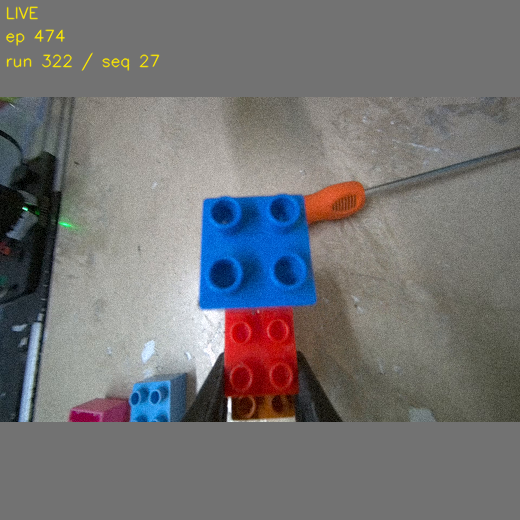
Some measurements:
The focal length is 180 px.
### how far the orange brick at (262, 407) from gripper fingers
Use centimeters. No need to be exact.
2 centimeters

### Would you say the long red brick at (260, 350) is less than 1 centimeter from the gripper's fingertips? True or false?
false

